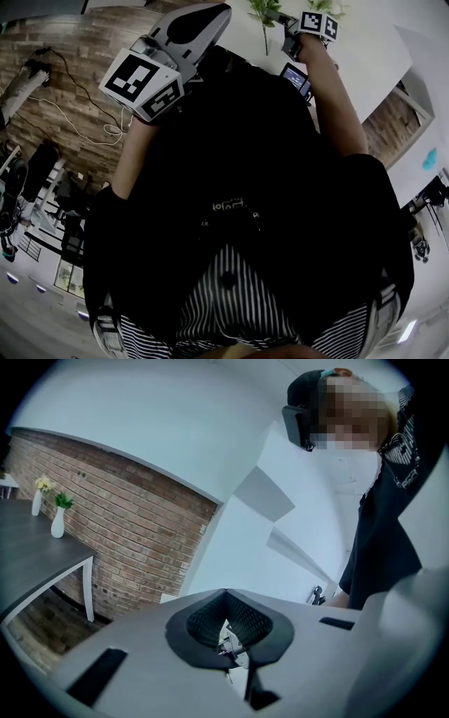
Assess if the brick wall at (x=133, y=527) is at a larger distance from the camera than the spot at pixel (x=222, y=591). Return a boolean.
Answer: true
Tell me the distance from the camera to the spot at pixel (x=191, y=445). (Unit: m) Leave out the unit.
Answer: 0.525
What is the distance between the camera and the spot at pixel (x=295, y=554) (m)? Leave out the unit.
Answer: 1.271
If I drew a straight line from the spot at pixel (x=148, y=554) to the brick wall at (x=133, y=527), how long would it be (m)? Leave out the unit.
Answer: 0.209
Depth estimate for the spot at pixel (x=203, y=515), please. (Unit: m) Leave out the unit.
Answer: 0.747
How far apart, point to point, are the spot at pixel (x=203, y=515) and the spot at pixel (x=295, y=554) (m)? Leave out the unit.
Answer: 1.286
